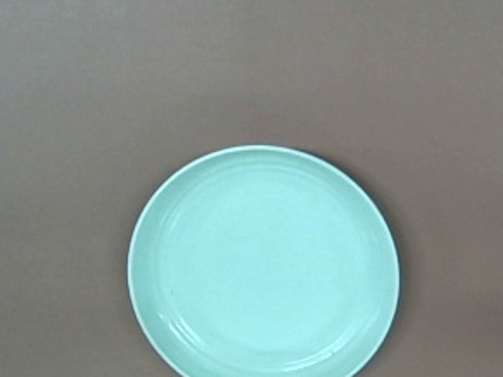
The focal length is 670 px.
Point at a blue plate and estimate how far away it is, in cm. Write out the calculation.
Pixel: (263, 270)
Edges: (128, 274), (398, 274)
Size in pixels = 398 − 128 = 270 px
True size ≈ 19.8 cm
Depth = focal length × true size / size in pixels = 670 × 19.8 / 270 = 49.1 cm
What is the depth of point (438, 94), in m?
0.477
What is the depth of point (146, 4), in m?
0.469
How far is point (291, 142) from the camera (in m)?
0.489
